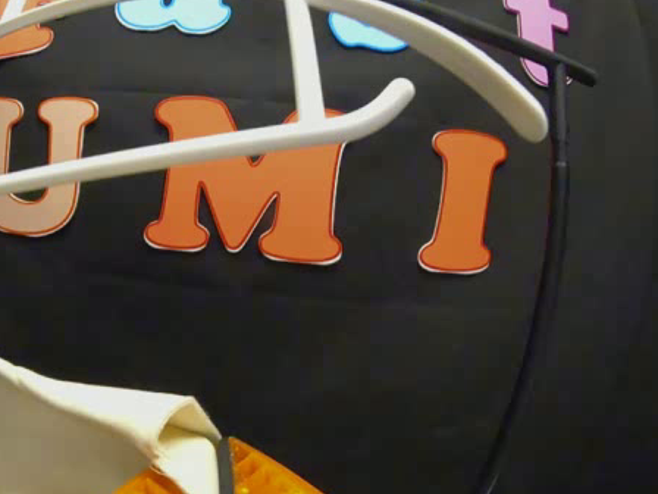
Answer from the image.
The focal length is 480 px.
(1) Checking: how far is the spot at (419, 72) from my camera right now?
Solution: Close to 36.0 inches.
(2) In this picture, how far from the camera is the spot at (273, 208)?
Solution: About 33.9 inches from the camera.
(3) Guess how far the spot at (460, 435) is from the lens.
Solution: Looks like 37.3 inches.
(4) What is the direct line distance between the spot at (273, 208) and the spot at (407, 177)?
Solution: Just about 10.8 inches.
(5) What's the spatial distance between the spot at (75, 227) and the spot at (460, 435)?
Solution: roughly 37.5 inches
